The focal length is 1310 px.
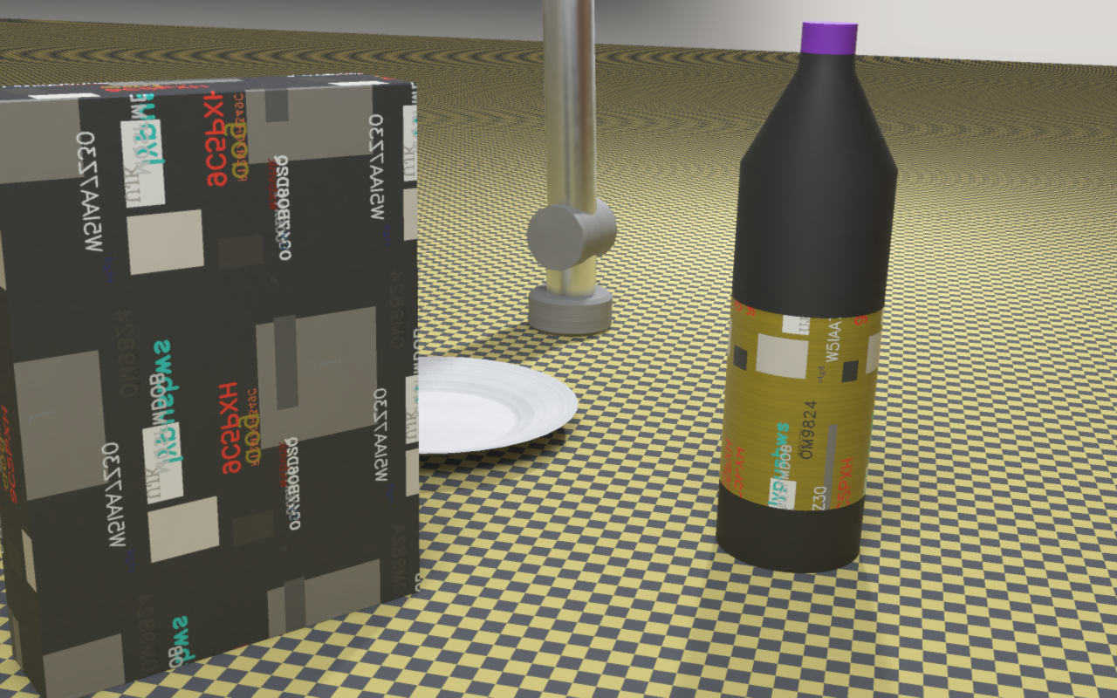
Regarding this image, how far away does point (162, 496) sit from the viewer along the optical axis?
620 mm

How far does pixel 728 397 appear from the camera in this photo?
0.772m

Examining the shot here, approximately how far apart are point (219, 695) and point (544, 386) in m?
0.454

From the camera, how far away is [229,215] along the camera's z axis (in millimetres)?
606

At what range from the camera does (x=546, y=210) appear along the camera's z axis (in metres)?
1.202

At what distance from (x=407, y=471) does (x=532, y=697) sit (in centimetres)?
14.4

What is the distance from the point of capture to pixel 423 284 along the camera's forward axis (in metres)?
1.400

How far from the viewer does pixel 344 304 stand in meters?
0.655

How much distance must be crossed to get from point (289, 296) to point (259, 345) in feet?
0.091

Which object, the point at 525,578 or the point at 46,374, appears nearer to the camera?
the point at 46,374

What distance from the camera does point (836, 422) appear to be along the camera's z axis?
0.740m

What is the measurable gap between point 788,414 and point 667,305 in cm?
60.9

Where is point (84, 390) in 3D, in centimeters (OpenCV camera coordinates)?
(-21.2, 1.9, 58.4)

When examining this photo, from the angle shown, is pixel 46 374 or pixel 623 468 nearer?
pixel 46 374

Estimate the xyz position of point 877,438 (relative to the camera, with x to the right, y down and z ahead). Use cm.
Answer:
(24.0, 6.7, 98.5)

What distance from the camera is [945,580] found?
0.761 m

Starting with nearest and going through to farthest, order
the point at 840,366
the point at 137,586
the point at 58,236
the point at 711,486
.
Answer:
1. the point at 58,236
2. the point at 137,586
3. the point at 840,366
4. the point at 711,486
